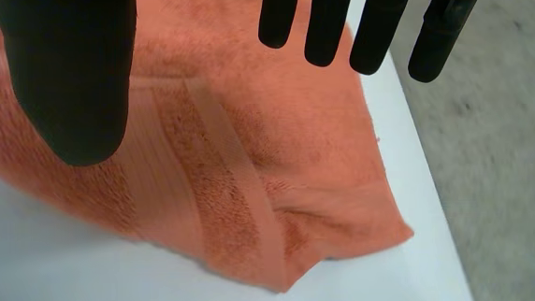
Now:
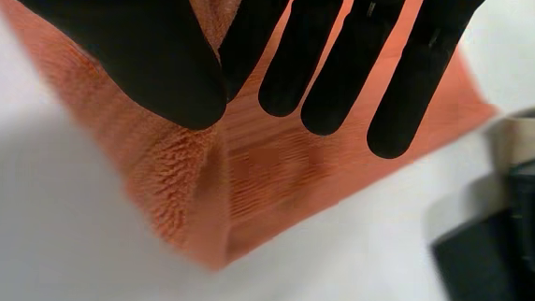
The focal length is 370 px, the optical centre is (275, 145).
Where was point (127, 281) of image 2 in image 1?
out of view
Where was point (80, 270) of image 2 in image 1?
out of view
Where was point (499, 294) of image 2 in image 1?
out of view
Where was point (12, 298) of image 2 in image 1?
out of view
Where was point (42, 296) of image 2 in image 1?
out of view
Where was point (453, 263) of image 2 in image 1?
out of view
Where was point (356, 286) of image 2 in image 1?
out of view
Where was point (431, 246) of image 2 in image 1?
out of view
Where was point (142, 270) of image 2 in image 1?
out of view
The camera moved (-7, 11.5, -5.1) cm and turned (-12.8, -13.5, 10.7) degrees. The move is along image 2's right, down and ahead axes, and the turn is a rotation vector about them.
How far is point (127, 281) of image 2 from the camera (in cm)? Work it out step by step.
In image 1: out of view, so can't triangulate
Depth ≈ 15.8 cm
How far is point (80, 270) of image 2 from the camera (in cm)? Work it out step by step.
In image 1: out of view, so can't triangulate
Depth ≈ 15.1 cm
